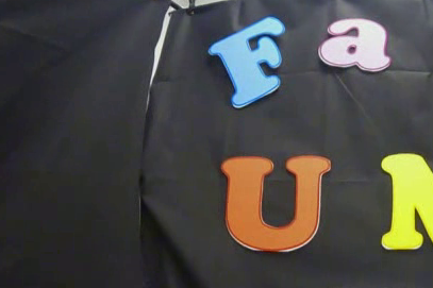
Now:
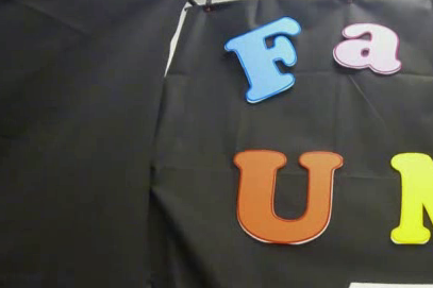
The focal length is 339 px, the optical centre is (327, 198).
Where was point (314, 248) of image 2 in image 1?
[304, 255]
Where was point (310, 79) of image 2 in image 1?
[296, 80]
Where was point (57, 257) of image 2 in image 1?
[53, 272]
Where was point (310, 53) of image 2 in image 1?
[295, 53]
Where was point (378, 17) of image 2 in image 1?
[365, 11]
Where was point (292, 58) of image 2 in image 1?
[276, 60]
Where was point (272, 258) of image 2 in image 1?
[263, 266]
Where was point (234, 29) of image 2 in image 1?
[218, 31]
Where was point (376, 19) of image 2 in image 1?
[363, 14]
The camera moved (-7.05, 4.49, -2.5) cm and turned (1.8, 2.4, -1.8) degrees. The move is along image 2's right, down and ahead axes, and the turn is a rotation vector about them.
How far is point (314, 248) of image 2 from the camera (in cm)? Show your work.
Same point in image 1: (304, 255)
Lens distortion: too large to triangulate
Depth ~ 90.9 cm
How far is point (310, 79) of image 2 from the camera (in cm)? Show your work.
Same point in image 1: (296, 80)
Lens distortion: too large to triangulate
Depth ~ 101.2 cm
